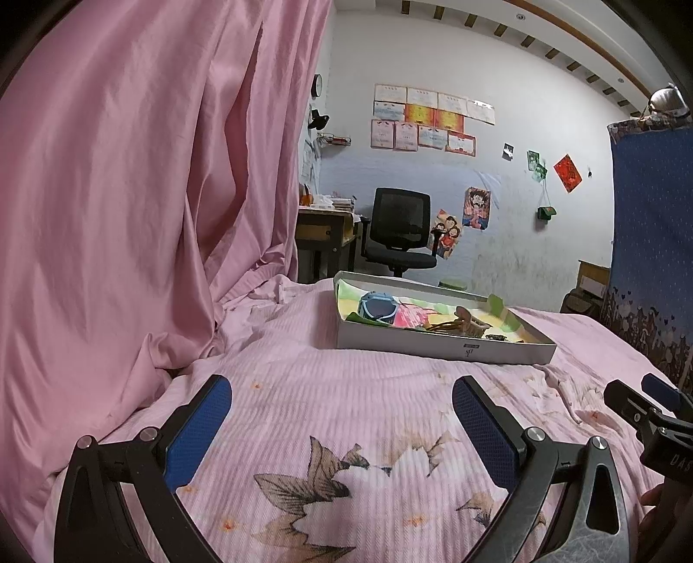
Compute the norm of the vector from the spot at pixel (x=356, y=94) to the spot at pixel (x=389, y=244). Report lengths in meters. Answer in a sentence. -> It comes to 1.464m.
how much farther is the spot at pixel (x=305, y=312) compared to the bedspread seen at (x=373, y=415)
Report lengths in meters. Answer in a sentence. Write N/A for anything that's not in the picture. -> The spot at pixel (x=305, y=312) is farther by 0.216m.
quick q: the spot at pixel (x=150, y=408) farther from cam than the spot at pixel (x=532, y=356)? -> no
